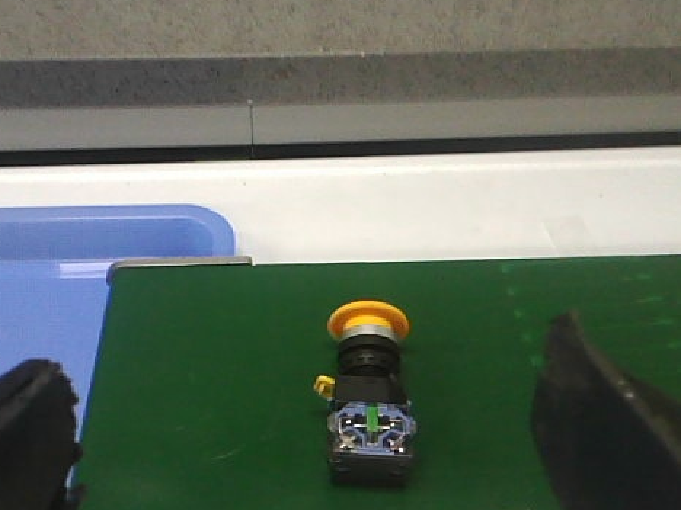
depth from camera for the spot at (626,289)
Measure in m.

Depth: 0.388 m.

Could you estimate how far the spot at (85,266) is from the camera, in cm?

That's 47.2 cm.

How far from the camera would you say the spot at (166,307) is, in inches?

About 14.7 in from the camera.

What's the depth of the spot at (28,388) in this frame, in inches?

3.7 in, roughly.

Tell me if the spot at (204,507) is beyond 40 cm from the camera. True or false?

False.

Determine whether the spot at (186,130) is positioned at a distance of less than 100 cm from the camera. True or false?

True.

